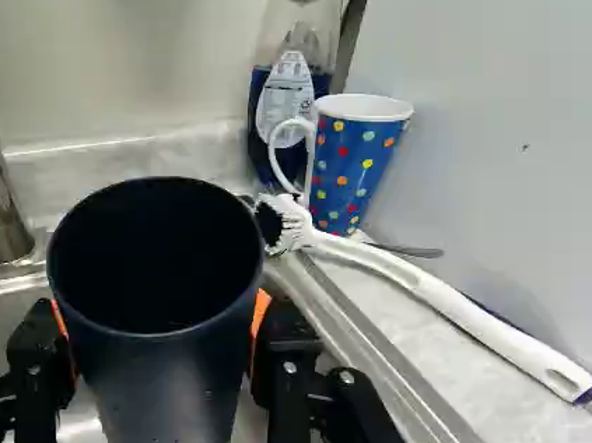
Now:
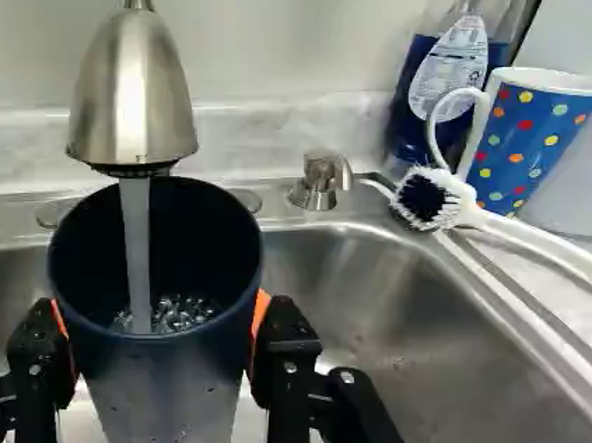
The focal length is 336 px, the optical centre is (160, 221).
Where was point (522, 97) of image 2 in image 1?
[335, 126]
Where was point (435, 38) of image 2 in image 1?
[268, 71]
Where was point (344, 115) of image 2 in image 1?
[207, 143]
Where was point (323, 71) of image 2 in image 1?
[180, 104]
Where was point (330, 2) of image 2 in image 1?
[172, 39]
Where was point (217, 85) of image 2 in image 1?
[75, 123]
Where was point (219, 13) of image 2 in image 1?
[60, 53]
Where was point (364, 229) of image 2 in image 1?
hidden
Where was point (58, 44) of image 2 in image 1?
out of view
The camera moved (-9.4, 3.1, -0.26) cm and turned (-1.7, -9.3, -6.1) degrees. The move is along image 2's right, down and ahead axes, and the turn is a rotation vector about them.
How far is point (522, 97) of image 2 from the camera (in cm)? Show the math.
Same point in image 1: (335, 126)
Lens distortion: too large to triangulate
Depth by eye ≈ 28.8 cm
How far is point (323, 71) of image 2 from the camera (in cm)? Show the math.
Same point in image 1: (180, 104)
Lens distortion: small
With the camera's turn undone = (180, 104) rotated by (1.7, 9.3, 6.1) degrees = (250, 95)
Parallax in x = 250 − 323 = -73 px
Pixels from centre = 250 − 160 = 90 px
Depth = (focal length × move right − pixels from centre × move ahead) ÷ parallax = (336 × (-9.4) − 90 × (-0.26)) ÷ (-73) = (-3158.4 − (-23.4)) ÷ (-73) = -3135 ÷ (-73) = 42.9 cm
